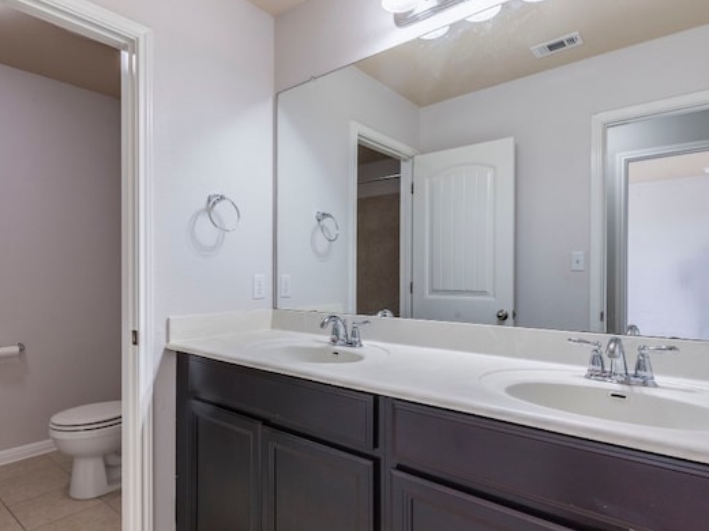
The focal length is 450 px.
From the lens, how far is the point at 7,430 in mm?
2442

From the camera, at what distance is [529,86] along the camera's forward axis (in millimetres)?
1546

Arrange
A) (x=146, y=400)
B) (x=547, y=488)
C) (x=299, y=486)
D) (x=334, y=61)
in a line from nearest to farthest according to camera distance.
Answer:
(x=547, y=488)
(x=299, y=486)
(x=146, y=400)
(x=334, y=61)

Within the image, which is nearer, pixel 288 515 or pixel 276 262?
pixel 288 515

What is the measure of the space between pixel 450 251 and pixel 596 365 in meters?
0.62

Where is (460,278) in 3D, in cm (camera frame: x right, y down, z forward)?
(38, 5, 166)

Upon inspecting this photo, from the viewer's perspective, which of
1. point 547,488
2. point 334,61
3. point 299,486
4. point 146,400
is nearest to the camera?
point 547,488

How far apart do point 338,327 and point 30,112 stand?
2333 millimetres

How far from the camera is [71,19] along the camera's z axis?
1426 mm

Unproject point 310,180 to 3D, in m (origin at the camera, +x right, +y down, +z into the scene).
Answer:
(-0.21, -0.40, 2.10)

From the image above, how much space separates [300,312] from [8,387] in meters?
1.90

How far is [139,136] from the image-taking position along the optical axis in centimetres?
157

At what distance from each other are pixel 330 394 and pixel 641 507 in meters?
0.69

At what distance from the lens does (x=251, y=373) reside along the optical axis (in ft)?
4.59

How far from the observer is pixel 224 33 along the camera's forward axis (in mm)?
1895

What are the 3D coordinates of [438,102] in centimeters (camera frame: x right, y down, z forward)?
(31, -61, 172)

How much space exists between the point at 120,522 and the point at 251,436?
3.53 feet

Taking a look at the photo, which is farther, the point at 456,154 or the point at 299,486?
the point at 456,154

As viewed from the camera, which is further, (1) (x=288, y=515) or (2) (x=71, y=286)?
(2) (x=71, y=286)

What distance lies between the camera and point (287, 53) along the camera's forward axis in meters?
2.08

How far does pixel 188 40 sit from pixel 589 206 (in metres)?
1.58

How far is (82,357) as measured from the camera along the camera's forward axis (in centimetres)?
278

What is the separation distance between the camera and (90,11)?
145 centimetres
